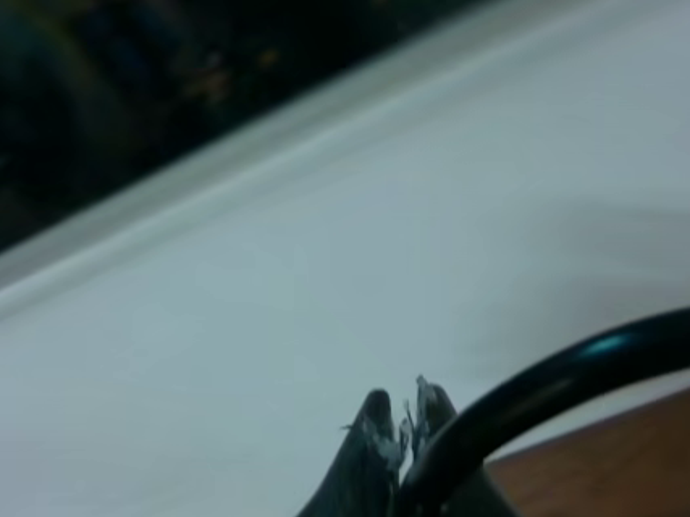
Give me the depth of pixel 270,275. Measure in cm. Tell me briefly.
37.6 centimetres or so.
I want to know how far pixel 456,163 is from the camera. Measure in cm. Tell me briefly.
I'd say 33.2 centimetres.
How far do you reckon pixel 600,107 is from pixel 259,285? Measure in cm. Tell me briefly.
The distance is about 25.6 centimetres.
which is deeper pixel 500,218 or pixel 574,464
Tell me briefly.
Pixel 574,464 is more distant.
